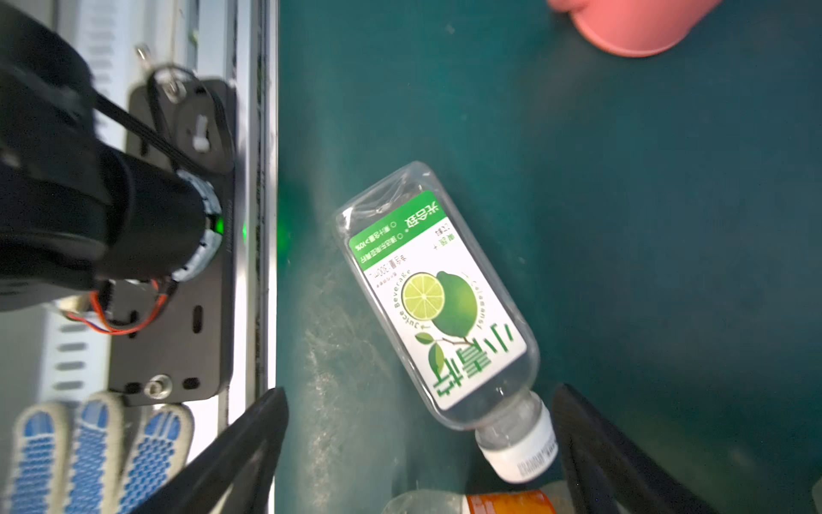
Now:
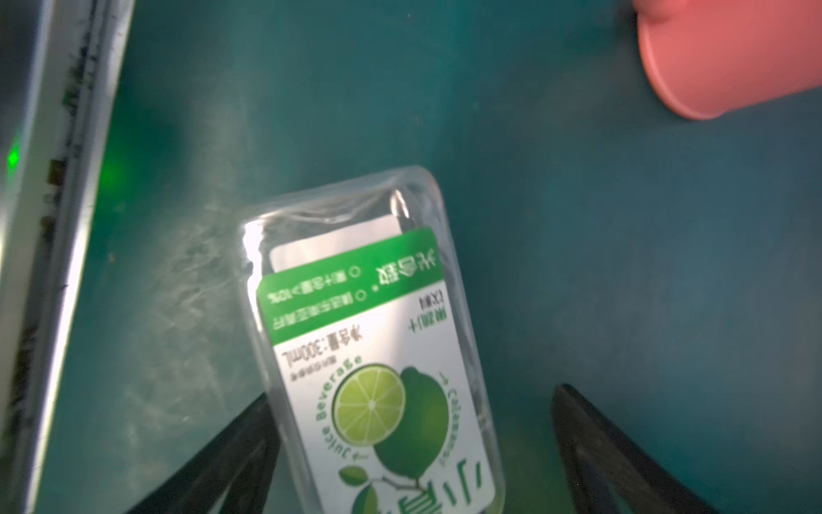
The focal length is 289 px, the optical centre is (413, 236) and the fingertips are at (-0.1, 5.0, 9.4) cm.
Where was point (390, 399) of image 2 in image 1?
[434, 291]
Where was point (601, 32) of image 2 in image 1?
[544, 32]
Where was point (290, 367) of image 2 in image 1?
[374, 281]
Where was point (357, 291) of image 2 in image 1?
[397, 234]
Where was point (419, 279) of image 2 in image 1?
[430, 220]
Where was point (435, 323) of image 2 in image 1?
[448, 242]
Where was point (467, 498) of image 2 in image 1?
[504, 347]
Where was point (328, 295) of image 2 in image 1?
[383, 240]
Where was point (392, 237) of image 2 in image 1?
[410, 201]
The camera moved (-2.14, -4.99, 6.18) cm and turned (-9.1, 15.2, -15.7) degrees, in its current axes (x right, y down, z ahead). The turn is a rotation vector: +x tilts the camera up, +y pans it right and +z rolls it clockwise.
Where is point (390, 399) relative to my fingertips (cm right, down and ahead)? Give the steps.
In image 1: (434, 291)
Lens distortion: small
Without the rotation = (434, 291) rotated by (9.1, -15.2, 15.7) degrees = (348, 238)
Parallax in y = 238 − 399 = -161 px
Pixels from centre = 238 − 236 = 2 px
Depth = (focal length × move down − pixels from centre × move ahead) / parallax = (289 × (-4.99) − 2 × 6.18) / (-161) = (-1442.11 − 12.36) / (-161) = -1454.47 / (-161) = 9.0 cm
Right of the camera ≈ -0.7 cm
Down from the camera ≈ 4.8 cm
From the fingertips = (right, down, depth) − fingertips = (-0.7, 4.8, 9.0) − (-0.1, 5.0, 9.4) = (-0.6, -0.2, -0.4) cm
Between the fingers? yes
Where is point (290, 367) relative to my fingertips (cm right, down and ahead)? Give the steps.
In image 1: (374, 281)
Lens distortion: small
Without the rotation = (374, 281) rotated by (9.1, -15.2, 15.7) degrees = (287, 213)
Parallax in y = 213 − 367 = -154 px
Pixels from centre = 213 − 236 = -23 px
Depth = (focal length × move down − pixels from centre × move ahead) / parallax = (289 × (-4.99) − (-23) × 6.18) / (-154) = (-1442.11 − (-142.14)) / (-154) = -1299.97 / (-154) = 8.4 cm
Right of the camera ≈ -3.6 cm
Down from the camera ≈ 3.6 cm
From the fingertips = (right, down, depth) − fingertips = (-3.6, 3.6, 8.4) − (-0.1, 5.0, 9.4) = (-3.5, -1.4, -1.0) cm
Between the fingers? maybe
